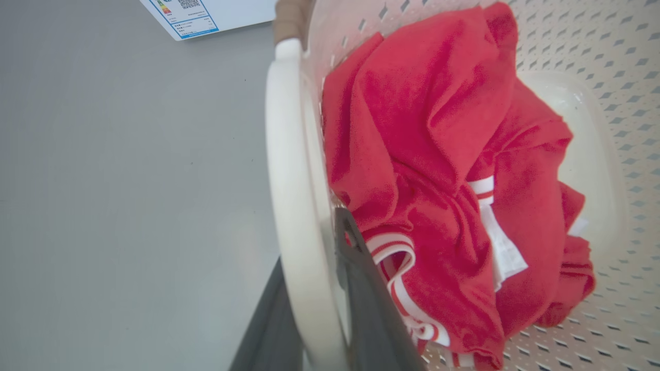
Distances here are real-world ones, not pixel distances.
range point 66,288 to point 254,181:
7.8 inches.
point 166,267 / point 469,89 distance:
10.3 inches.
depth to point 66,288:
8.4 inches.
